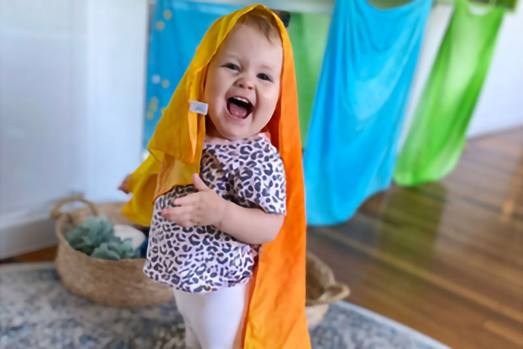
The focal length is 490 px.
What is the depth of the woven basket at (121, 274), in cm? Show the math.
Edge pixels: (70, 196), (130, 306)
Physical span ≈ 32.5 cm
Span in pixels = √((130 − 70)² + (306 − 196)²) = 125 px
Depth = focal length × physical span ÷ span in pixels = 490 × 32.5 ÷ 125 = 127.4 cm
